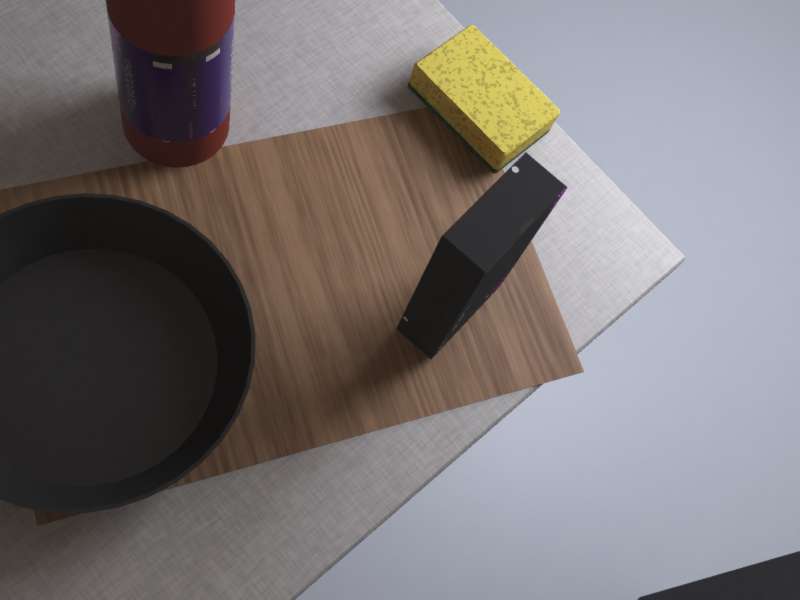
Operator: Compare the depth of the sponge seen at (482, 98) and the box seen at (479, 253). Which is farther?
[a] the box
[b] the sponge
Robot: [b]
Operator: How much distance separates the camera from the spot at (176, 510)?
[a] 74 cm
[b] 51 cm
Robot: [a]
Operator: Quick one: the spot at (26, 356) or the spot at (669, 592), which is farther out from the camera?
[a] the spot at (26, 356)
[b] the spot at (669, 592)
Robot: [b]
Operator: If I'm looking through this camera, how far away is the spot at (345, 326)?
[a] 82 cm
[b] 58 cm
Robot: [a]
